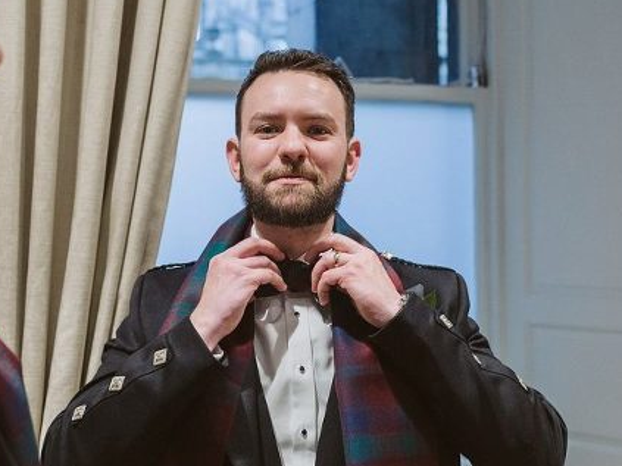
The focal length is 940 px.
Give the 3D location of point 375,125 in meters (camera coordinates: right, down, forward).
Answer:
(0.19, -0.32, 2.76)

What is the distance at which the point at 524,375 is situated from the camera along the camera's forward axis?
2.79 meters

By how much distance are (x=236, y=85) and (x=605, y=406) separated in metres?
1.35

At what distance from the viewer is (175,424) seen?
4.40 ft

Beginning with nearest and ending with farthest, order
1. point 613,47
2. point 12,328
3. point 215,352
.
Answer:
point 215,352 → point 12,328 → point 613,47

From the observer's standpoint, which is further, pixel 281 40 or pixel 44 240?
pixel 281 40

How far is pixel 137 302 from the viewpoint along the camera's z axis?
4.95 feet

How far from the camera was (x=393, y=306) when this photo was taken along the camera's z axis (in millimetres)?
1330

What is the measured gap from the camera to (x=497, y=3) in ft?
9.35

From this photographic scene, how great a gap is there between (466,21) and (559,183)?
0.59m

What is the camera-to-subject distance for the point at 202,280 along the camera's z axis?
57.2 inches

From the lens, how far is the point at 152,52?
5.55 ft

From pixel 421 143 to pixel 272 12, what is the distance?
59 centimetres

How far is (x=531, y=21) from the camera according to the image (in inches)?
109

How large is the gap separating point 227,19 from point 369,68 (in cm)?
47

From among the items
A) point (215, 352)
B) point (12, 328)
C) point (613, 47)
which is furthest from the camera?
point (613, 47)

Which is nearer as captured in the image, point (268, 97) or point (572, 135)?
point (268, 97)

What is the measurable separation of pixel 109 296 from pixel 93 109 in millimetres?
331

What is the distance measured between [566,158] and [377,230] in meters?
0.58

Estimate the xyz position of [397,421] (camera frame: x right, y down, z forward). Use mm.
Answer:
(124, 268, 1356)

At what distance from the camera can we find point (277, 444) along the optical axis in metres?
1.36

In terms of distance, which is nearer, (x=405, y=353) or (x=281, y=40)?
(x=405, y=353)

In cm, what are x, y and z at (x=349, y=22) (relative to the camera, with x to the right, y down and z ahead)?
(11, -63, 280)
